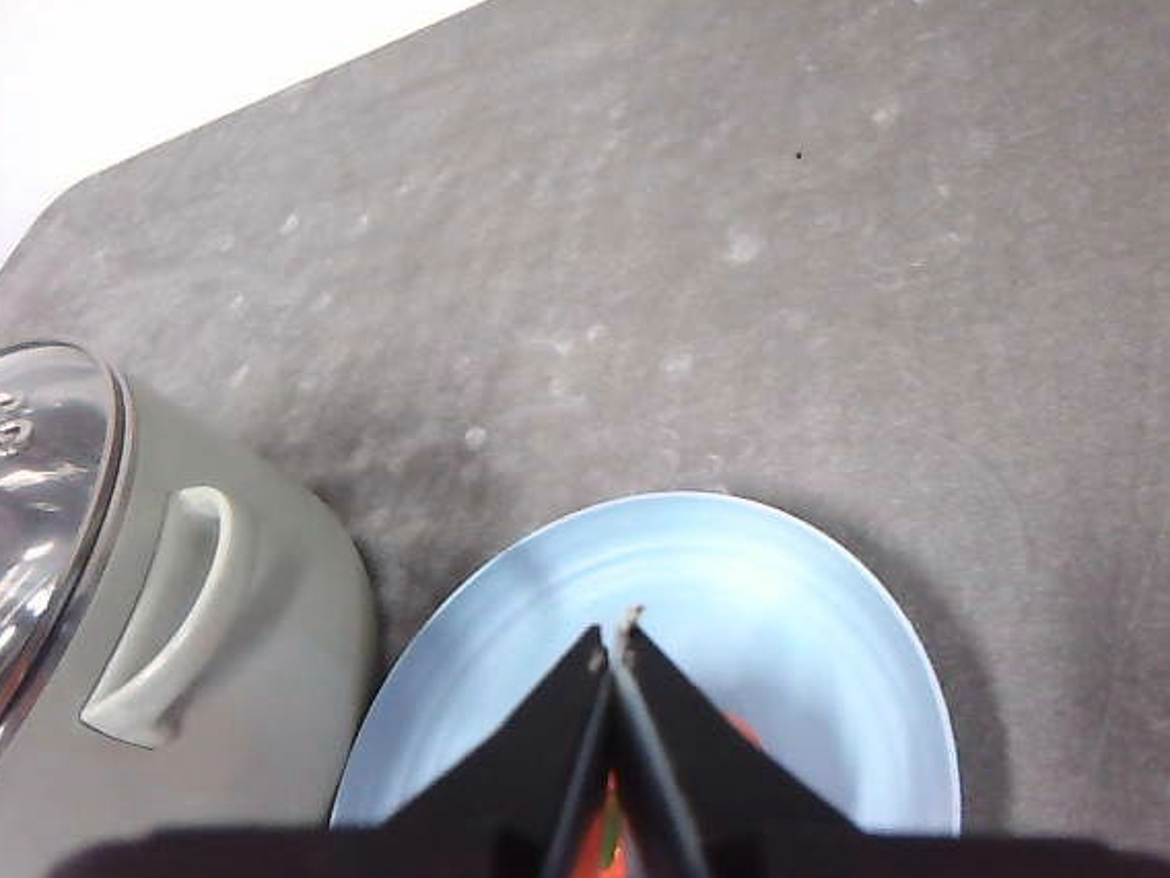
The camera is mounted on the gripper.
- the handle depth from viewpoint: 0.243 m
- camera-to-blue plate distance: 0.299 m
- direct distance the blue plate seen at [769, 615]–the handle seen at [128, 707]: 0.186 m
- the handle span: 0.070 m
